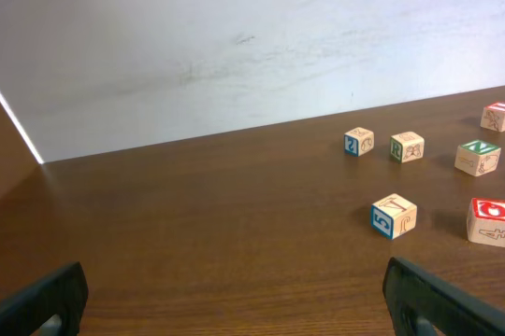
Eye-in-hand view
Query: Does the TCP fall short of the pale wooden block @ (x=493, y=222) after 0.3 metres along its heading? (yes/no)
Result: no
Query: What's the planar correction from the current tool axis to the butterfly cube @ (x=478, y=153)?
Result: 0.280 metres right, 0.066 metres down
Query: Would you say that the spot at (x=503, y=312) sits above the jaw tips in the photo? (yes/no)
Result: no
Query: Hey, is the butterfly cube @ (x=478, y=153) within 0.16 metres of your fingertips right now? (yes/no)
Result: no
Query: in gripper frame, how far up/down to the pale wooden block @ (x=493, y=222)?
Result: 0.087 metres down
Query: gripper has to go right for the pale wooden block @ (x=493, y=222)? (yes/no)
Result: yes
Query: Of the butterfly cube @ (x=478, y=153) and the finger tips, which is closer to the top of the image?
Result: the butterfly cube @ (x=478, y=153)
